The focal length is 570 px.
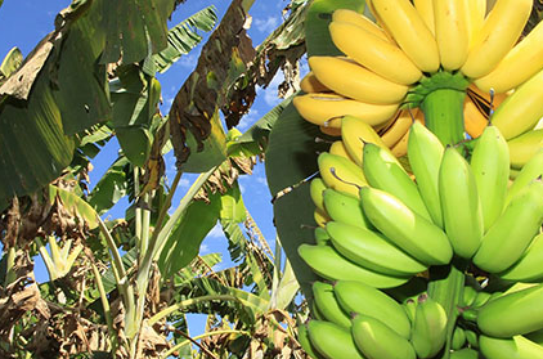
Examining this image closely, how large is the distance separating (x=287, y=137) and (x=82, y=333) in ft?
8.14

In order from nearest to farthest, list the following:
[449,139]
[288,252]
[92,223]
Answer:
1. [449,139]
2. [288,252]
3. [92,223]

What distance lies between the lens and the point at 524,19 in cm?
106

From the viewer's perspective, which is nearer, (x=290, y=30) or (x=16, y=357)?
(x=290, y=30)

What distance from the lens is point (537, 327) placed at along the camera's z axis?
0.85 meters

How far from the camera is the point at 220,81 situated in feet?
5.53

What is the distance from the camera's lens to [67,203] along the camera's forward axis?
3356 mm

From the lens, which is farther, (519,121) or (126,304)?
(126,304)

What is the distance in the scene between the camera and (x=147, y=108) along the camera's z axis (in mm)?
3237

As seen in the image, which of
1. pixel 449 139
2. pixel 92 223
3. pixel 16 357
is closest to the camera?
pixel 449 139

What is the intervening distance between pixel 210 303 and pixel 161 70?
2.28 metres

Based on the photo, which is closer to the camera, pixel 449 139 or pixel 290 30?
pixel 449 139

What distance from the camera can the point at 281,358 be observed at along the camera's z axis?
329 centimetres

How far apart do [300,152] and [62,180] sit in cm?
300

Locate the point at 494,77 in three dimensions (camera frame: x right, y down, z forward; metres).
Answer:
(0.44, -0.20, 1.10)

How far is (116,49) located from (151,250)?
2.01 m

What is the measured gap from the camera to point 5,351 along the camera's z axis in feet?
11.7

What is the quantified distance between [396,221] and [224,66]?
0.94 metres

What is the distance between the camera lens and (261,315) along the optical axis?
11.0 ft

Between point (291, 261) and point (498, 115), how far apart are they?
31.7 inches

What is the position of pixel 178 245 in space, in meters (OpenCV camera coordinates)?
(-0.73, 0.51, 4.49)

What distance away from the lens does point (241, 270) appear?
248 inches

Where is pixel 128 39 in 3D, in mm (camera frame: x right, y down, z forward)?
(-472, -462, 1876)
